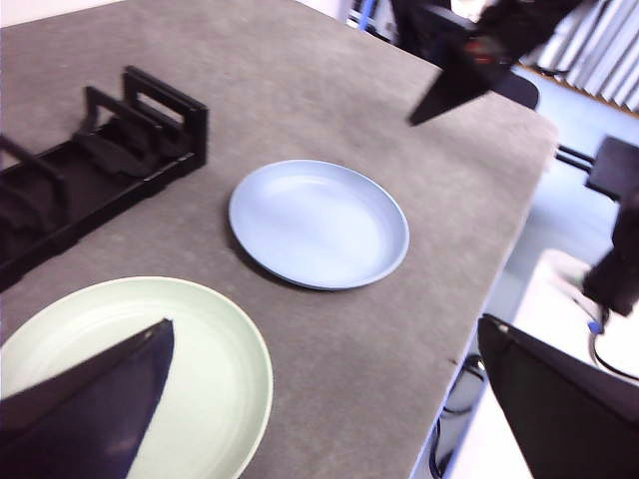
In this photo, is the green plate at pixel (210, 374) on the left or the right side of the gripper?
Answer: left
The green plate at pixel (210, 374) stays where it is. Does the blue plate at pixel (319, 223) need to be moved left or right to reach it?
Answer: left
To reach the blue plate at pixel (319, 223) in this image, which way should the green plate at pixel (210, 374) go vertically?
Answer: up
